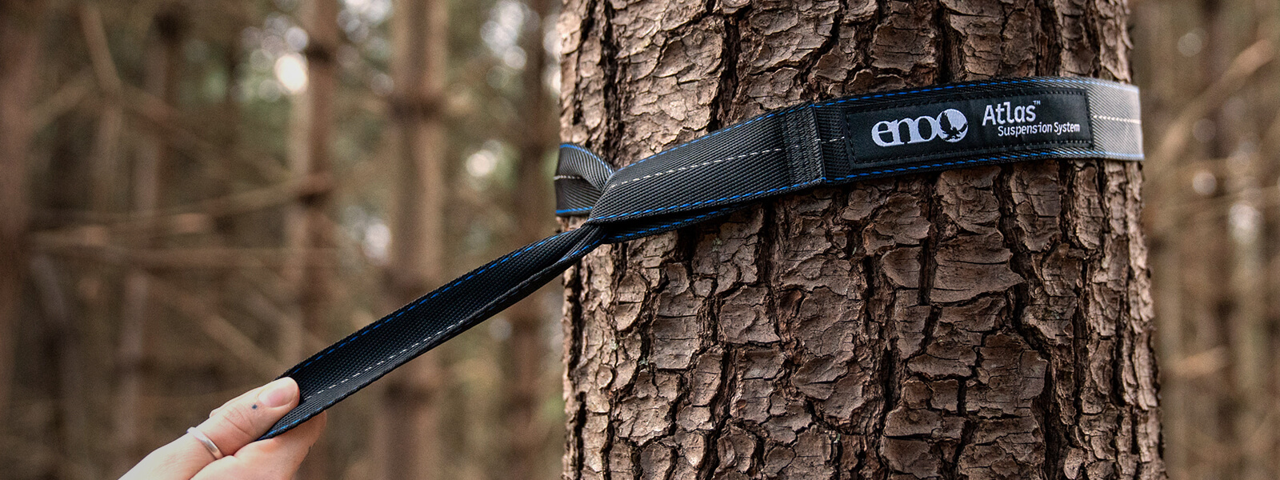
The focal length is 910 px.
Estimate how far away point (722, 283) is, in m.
0.463
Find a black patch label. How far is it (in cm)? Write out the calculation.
Location: (970, 125)
Edges: (850, 138), (1088, 114)
Span in the image = √((1088 − 850)² + (138 − 114)²) = 239 px
Actual span ≈ 11.3 cm
Depth = focal length × actual span ÷ span in the image = 910 × 11.3 ÷ 239 = 43.0 cm
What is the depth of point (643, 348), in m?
0.486
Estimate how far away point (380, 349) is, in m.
0.501
